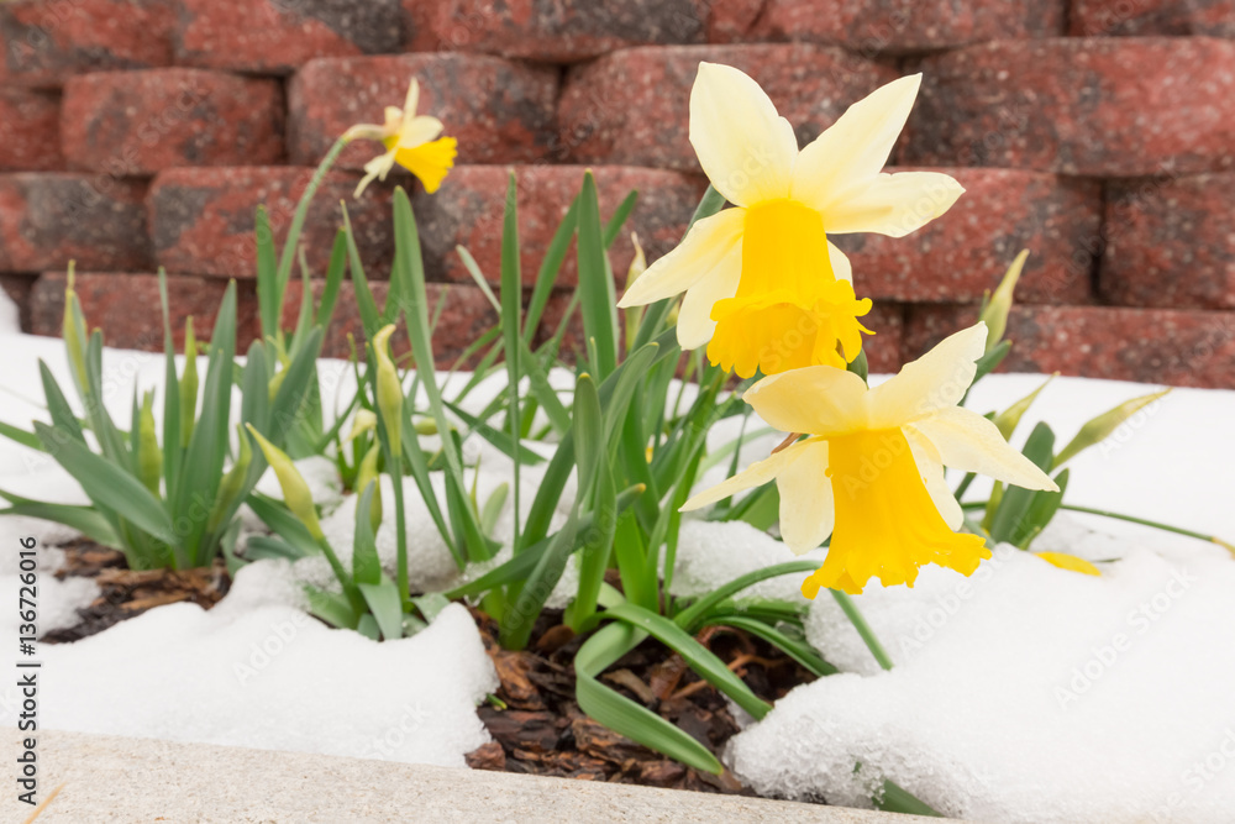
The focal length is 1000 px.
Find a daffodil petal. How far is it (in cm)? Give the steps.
Position in the image: (740, 136)
Endpoints: (705, 63), (770, 199)
Size in the image = √((770 - 705)² + (199 - 63)²) = 151 px
Real size ≈ 3.7 cm
Distance = focal length × real size / size in the image = 1000 × 3.7 / 151 = 24.5 cm
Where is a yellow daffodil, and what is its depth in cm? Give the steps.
Position in the image: (878, 467)
Endpoints: (682, 508), (997, 430)
Size in the image = √((997 - 682)² + (508 - 430)²) = 325 px
Real size ≈ 7.9 cm
Distance = focal length × real size / size in the image = 1000 × 7.9 / 325 = 24.3 cm
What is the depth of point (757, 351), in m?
0.244
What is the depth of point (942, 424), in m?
0.244
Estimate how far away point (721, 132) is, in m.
0.245
